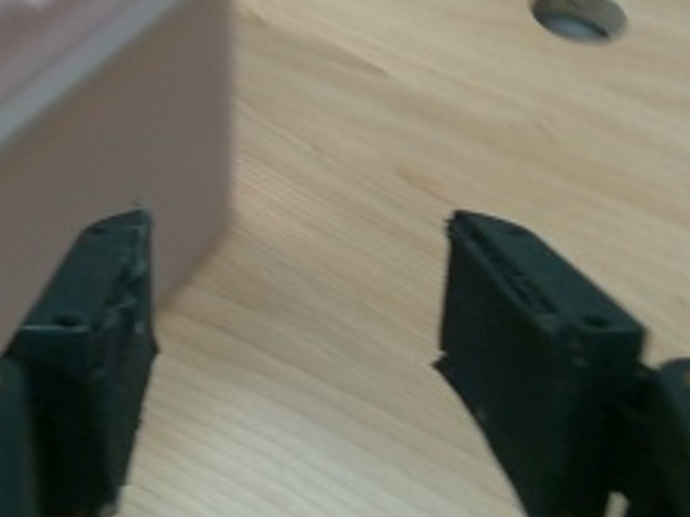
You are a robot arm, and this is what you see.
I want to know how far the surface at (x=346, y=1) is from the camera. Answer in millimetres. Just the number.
368
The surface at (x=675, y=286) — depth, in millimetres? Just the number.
281
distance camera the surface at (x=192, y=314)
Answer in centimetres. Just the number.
24.9
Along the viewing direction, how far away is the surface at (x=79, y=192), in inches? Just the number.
6.9
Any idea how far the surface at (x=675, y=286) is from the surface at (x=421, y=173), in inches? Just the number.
4.1
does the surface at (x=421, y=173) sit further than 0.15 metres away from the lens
yes
